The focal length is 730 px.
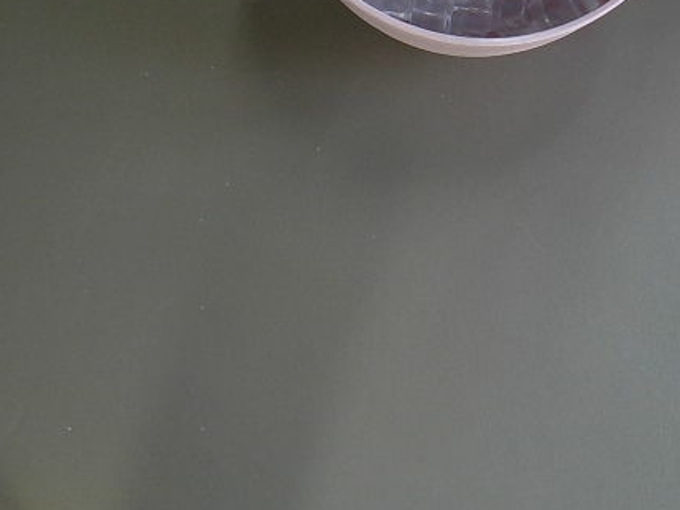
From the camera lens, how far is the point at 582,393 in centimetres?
38.8

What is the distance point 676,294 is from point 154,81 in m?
0.31

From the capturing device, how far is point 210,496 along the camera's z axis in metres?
0.40

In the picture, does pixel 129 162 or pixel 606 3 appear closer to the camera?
pixel 606 3

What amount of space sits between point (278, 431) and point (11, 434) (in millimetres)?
142

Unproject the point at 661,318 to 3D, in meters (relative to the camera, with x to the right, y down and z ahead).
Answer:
(0.175, 0.035, 0.388)

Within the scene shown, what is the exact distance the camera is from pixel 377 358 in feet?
1.31

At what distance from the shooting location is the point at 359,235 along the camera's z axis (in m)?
0.40

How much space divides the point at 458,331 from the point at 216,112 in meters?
0.18

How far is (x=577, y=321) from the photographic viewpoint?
0.39m

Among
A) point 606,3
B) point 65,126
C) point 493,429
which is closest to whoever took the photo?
point 606,3

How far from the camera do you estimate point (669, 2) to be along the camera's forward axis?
1.309ft

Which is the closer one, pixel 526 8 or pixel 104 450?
pixel 526 8

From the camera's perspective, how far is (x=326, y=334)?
0.40 m

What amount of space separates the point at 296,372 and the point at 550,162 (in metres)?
0.18

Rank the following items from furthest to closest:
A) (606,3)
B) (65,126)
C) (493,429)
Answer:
1. (65,126)
2. (493,429)
3. (606,3)

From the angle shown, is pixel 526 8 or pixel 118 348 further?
pixel 118 348

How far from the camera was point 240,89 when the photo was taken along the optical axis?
414mm

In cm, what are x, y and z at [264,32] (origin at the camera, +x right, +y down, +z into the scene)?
(-4.2, -12.5, 41.5)

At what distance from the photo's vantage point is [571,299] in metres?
0.39

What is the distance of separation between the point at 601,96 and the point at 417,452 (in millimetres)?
221

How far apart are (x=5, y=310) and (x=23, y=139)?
3.72 inches

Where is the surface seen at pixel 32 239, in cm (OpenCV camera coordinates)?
(-16.7, -0.9, 41.7)
